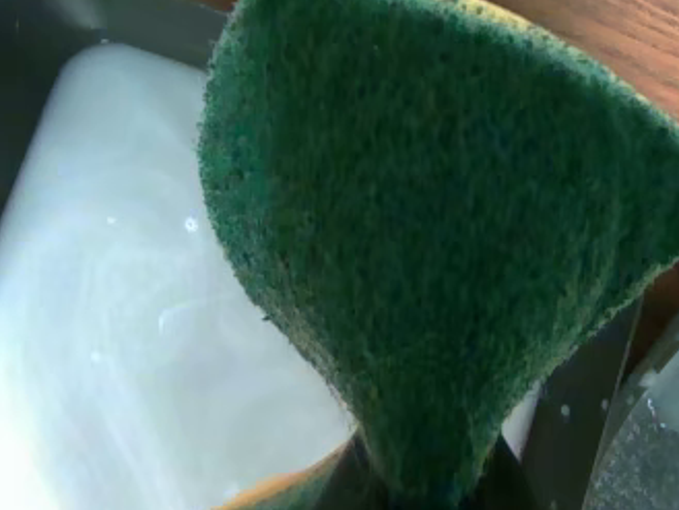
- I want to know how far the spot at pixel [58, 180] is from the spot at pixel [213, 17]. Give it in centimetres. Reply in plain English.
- The distance from the spot at pixel [58, 180] to the spot at pixel [213, 17] is 7.1 centimetres.
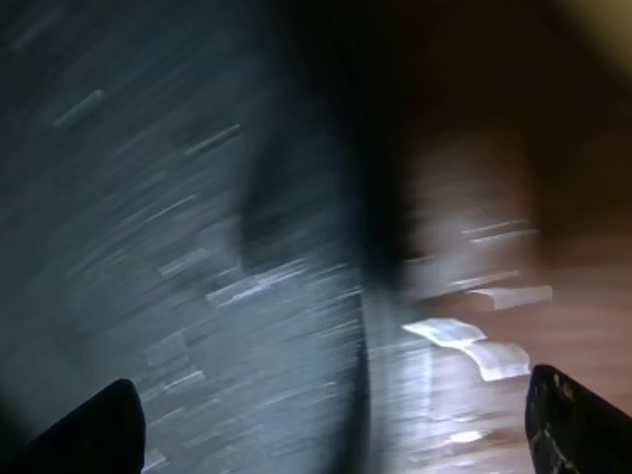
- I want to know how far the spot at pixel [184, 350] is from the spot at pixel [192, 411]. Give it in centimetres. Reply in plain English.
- The distance from the spot at pixel [184, 350] to the spot at pixel [192, 411] is 1.8 centimetres.
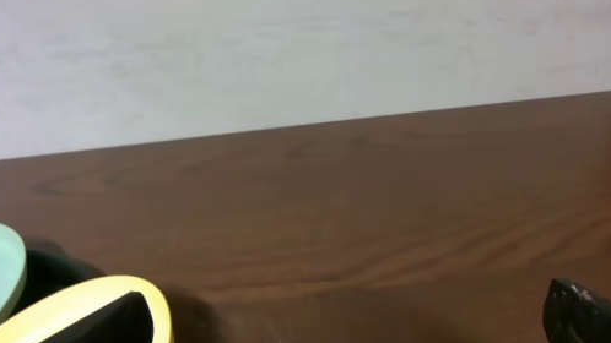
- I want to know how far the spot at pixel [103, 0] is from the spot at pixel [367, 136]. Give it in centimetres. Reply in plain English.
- The distance from the spot at pixel [103, 0] to the spot at pixel [367, 136] is 37.3 centimetres.
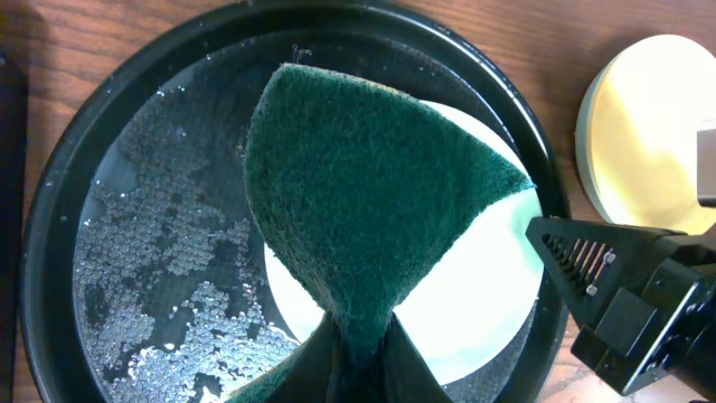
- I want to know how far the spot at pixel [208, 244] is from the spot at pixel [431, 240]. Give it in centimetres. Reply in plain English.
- The distance from the spot at pixel [208, 244] to the spot at pixel [431, 240] is 18.3 centimetres.
